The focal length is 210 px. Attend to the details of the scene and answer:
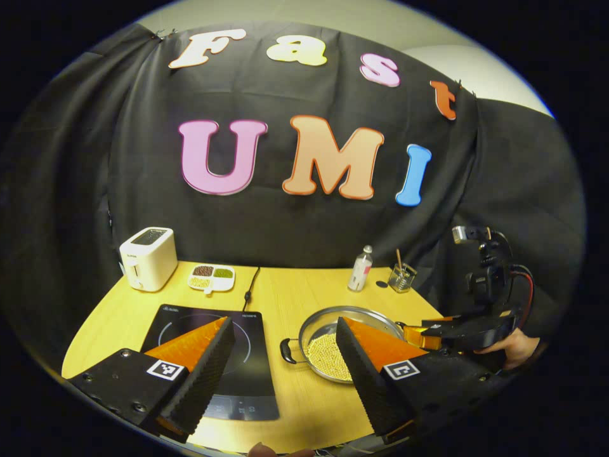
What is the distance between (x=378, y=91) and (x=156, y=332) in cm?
107.4

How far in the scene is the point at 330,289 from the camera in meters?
0.685

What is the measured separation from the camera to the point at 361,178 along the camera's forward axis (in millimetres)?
683

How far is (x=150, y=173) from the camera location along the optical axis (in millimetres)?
558

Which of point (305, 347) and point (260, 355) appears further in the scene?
point (305, 347)

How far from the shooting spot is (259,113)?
0.552 m

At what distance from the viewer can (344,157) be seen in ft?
2.101

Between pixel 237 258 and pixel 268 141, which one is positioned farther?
pixel 237 258

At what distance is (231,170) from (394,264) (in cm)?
83.8

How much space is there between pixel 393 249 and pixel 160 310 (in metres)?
0.894

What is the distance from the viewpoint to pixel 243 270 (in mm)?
720

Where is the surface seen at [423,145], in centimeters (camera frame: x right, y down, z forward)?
(49.6, -38.1, 66.3)

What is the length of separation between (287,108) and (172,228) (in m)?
0.645

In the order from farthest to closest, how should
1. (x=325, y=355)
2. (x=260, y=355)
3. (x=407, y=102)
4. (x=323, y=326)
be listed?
(x=407, y=102)
(x=323, y=326)
(x=325, y=355)
(x=260, y=355)

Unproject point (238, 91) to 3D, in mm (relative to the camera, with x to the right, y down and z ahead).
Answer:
(-207, -531, 508)

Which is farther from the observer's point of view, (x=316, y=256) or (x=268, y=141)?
(x=316, y=256)

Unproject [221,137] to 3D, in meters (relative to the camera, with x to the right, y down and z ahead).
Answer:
(-0.266, -0.343, 0.563)

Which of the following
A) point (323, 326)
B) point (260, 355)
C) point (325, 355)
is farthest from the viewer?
point (323, 326)

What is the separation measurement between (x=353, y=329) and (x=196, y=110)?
0.774 metres

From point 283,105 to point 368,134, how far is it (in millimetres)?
309

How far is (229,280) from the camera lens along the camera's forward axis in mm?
616

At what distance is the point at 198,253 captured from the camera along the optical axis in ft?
2.330

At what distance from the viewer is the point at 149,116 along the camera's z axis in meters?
0.472
